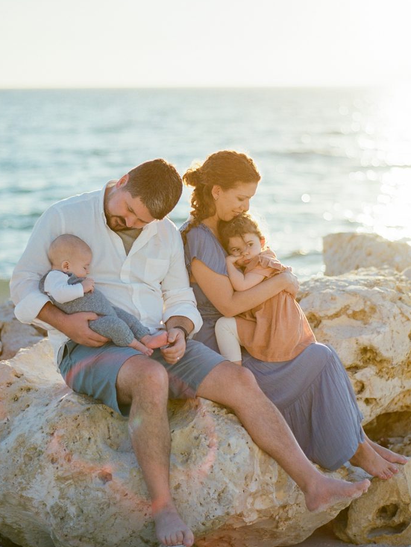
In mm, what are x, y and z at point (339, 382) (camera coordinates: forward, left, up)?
(4111, -736, -595)

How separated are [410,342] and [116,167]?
24.9m

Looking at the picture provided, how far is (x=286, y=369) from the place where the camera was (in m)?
4.11

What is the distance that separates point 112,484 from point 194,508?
416mm

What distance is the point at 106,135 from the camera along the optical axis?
1672 inches

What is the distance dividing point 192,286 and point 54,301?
0.85 metres

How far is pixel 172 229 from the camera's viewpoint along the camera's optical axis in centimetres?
425

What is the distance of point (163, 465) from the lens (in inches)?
143

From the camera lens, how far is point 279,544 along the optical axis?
411 centimetres

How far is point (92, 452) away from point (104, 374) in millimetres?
386

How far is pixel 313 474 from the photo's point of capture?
3763 mm

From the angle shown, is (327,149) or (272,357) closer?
(272,357)

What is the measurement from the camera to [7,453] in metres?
3.91

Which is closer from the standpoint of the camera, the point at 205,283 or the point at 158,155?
the point at 205,283

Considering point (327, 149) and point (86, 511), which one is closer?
point (86, 511)

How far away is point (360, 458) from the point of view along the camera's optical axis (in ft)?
13.7

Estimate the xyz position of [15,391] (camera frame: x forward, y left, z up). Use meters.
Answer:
(4.42, 1.10, -0.68)

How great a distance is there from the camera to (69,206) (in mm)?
4160

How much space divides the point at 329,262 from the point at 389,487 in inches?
140

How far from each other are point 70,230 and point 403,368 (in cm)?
229

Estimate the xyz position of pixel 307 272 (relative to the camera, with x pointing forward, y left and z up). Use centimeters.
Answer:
(1262, -173, 2)
